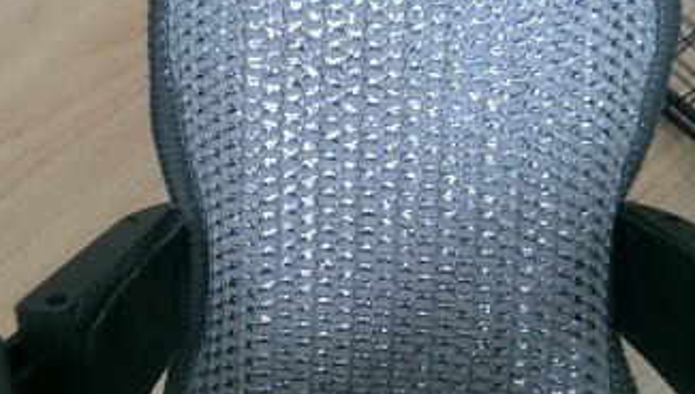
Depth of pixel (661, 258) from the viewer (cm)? 7.5 centimeters, roughly.
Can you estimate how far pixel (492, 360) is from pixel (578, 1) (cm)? My estimate is 6.1 centimeters.
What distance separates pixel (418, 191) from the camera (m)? Approximately 0.077 meters.
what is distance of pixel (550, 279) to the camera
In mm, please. Estimated at 79 millimeters.
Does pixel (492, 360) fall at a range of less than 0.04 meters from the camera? No.
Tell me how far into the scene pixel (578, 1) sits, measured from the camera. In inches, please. I'd estimate 2.9 inches.
